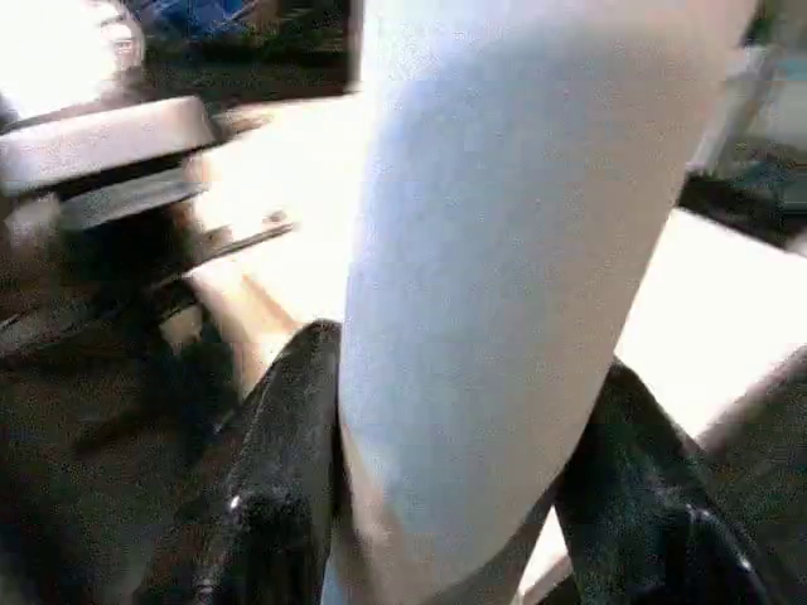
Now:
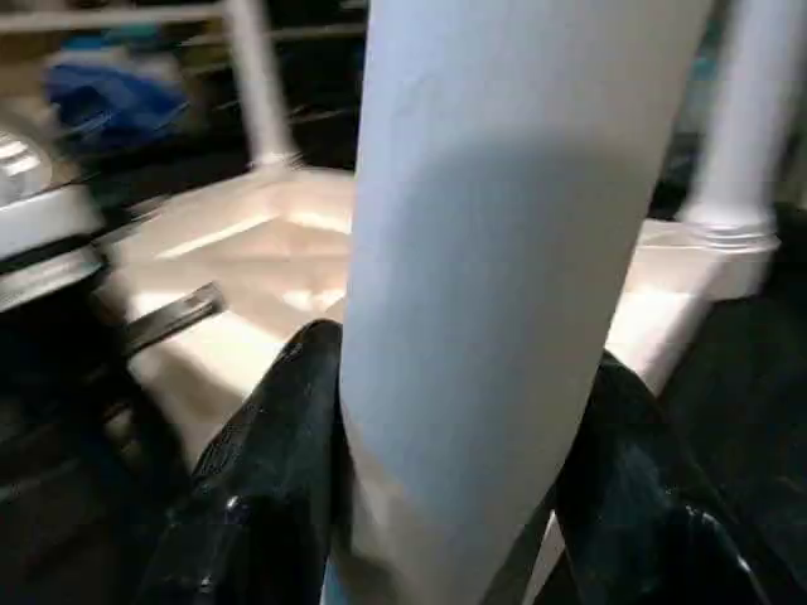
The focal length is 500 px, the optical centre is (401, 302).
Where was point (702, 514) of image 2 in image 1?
on the gripper
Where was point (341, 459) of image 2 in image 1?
on the gripper
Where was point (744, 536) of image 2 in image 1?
on the gripper
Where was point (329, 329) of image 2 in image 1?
on the gripper
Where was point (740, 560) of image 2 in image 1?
on the gripper
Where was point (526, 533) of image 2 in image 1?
on the gripper
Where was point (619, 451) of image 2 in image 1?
on the gripper
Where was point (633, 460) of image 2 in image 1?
on the gripper
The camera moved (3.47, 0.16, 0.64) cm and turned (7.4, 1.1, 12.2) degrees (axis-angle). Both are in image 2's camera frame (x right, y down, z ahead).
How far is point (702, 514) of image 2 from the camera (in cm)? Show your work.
Match in image 1: it moves with the camera, so can't triangulate
Depth ~ 5.2 cm
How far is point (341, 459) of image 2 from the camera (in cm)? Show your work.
Match in image 1: it moves with the camera, so can't triangulate
Depth ~ 7.2 cm
